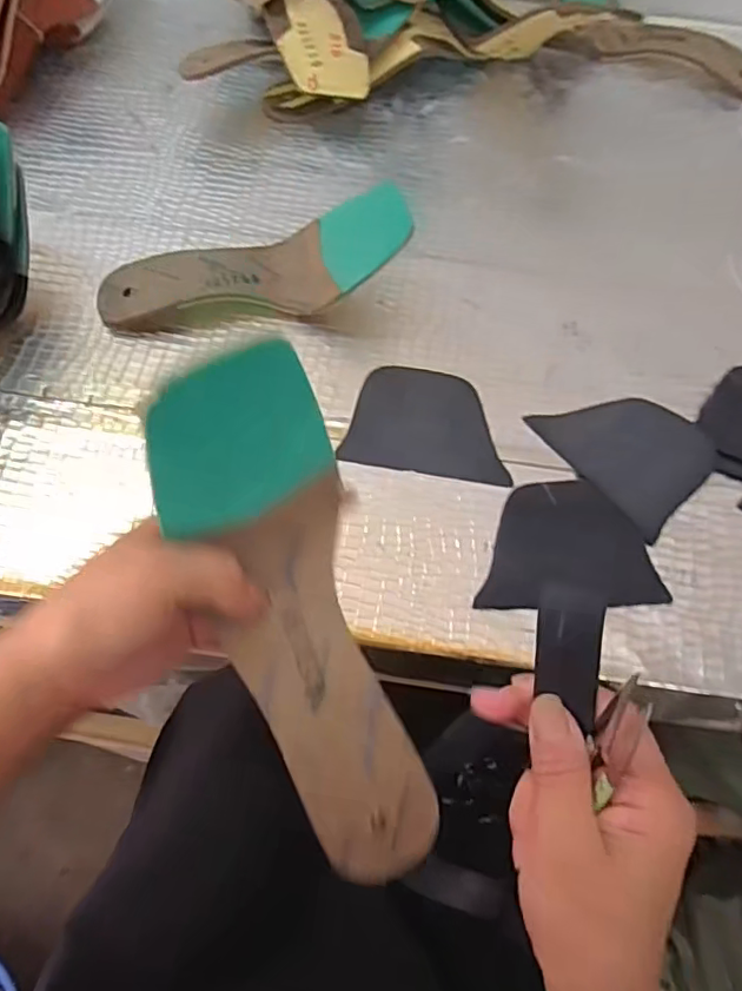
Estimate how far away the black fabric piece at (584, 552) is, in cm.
42.4
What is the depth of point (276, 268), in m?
0.454
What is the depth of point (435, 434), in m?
0.464
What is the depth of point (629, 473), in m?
0.446
